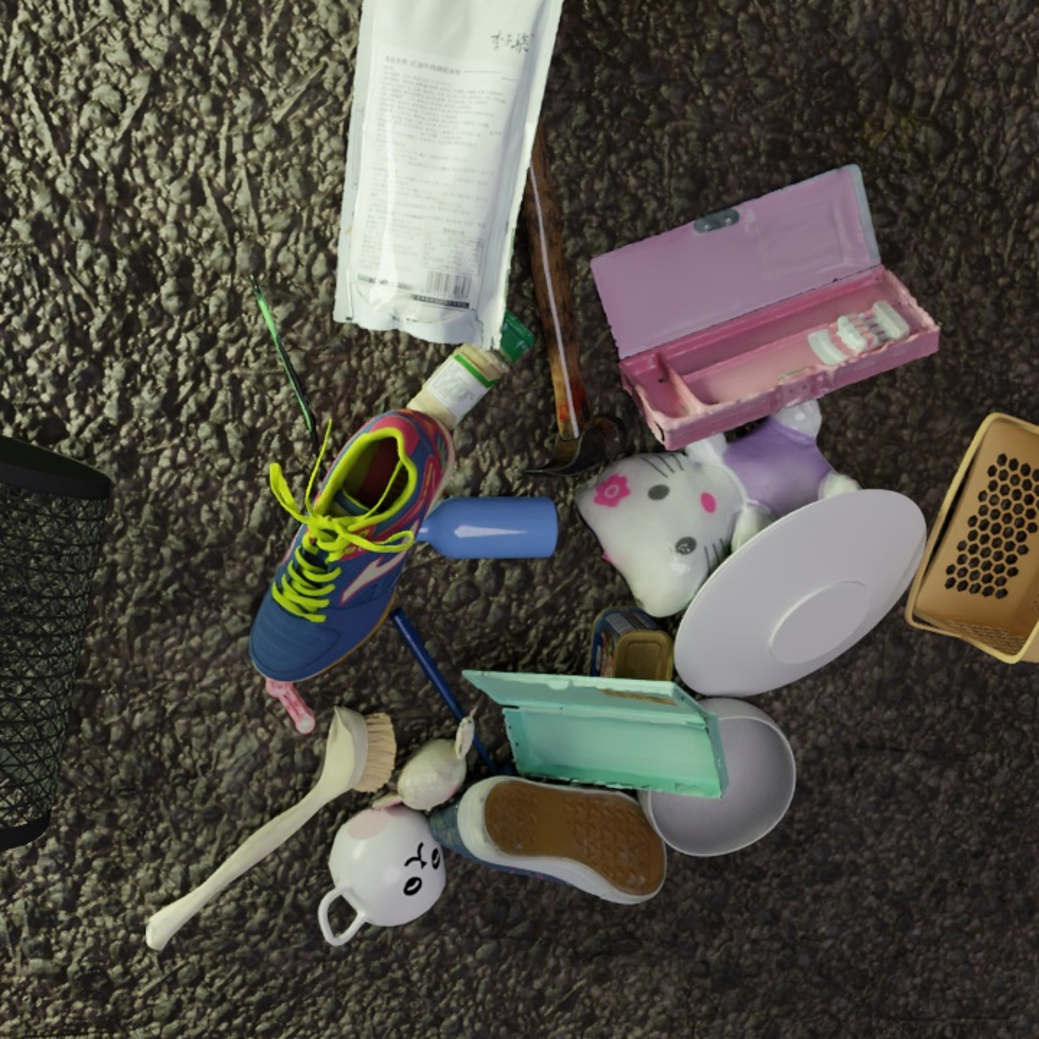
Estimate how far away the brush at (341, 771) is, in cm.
105.6
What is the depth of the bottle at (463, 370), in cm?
99.7
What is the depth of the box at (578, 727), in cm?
102.4
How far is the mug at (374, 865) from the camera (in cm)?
104.9
